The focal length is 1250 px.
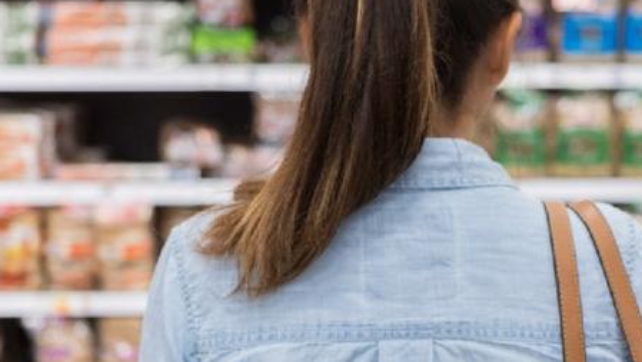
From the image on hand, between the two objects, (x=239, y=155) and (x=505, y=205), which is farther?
(x=239, y=155)

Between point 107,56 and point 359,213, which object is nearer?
point 359,213

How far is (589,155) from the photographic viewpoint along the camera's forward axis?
3275 millimetres

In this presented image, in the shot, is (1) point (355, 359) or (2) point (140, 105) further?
(2) point (140, 105)

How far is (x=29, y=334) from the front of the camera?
372 cm

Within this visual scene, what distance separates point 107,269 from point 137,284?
9 centimetres

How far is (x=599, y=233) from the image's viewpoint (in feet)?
3.68

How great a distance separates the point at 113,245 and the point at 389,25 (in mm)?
2443

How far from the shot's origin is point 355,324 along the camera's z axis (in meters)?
1.10

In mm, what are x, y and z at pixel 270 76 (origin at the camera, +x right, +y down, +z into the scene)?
(-129, -272, 3258)

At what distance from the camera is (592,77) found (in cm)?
321

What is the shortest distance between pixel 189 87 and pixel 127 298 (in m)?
0.58

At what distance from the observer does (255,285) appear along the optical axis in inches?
43.6

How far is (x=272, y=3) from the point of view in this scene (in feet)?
12.3

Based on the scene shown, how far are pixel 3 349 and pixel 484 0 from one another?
2740 mm

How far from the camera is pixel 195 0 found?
340 cm

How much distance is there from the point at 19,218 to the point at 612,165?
5.26 feet

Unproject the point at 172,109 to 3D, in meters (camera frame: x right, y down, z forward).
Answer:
(-0.45, -0.22, 3.89)

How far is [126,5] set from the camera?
3367 mm

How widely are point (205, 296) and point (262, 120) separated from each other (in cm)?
231

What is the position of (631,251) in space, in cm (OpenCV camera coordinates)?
(28, 6, 113)
